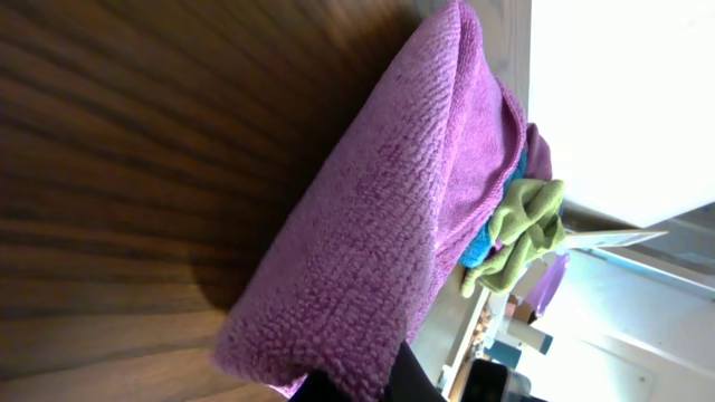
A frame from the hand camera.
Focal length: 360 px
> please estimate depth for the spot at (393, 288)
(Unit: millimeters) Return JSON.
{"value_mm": 87}
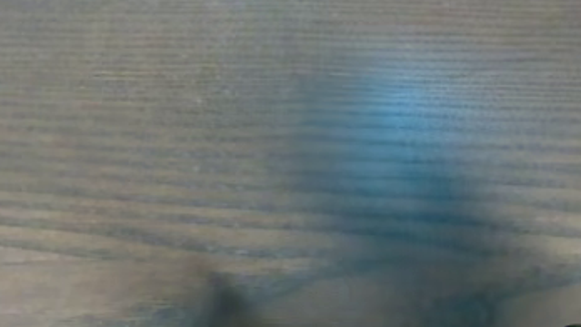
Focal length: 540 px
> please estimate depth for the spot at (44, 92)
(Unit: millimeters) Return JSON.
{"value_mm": 219}
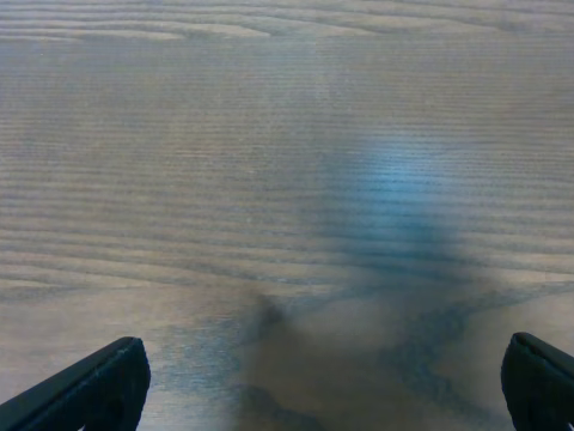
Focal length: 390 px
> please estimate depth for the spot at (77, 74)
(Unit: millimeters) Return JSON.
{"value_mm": 267}
